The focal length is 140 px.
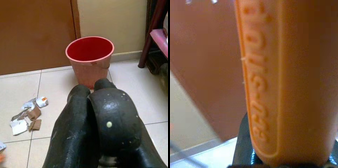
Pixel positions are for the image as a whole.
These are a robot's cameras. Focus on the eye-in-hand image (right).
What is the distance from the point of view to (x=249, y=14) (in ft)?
0.158

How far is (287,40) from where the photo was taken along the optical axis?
44mm

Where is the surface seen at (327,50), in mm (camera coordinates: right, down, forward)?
(22, -10, 42)

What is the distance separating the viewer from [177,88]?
96.5cm

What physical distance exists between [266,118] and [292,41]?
0.033m

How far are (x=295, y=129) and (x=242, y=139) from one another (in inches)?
1.27

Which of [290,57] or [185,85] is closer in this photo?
[290,57]

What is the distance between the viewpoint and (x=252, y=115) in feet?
0.218

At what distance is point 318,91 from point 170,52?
984mm

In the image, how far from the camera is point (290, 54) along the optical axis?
0.148 ft

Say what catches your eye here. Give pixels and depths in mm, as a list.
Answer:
- orange broom handle (299, 77): 47 mm

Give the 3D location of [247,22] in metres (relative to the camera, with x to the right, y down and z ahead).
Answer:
(-0.002, -0.022, 0.050)

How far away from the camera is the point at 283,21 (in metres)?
0.042

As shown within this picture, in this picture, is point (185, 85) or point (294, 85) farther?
point (185, 85)

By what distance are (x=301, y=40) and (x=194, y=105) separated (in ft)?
3.532

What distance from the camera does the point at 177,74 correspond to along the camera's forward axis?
3.009ft

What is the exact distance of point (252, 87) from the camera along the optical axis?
6.0 cm

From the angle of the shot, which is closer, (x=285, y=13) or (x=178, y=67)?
(x=285, y=13)
